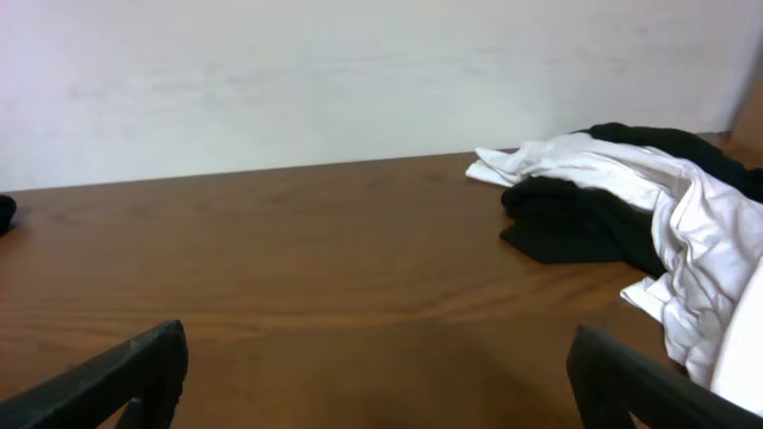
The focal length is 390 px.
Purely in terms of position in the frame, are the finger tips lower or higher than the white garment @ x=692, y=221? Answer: lower
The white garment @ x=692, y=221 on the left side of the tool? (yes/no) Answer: no
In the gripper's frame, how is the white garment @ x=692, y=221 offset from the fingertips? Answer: 25.5 centimetres right, 6.5 centimetres down and 21.2 centimetres forward
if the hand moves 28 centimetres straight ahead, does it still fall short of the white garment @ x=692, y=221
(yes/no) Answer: no
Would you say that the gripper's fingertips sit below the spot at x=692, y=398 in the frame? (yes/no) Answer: no
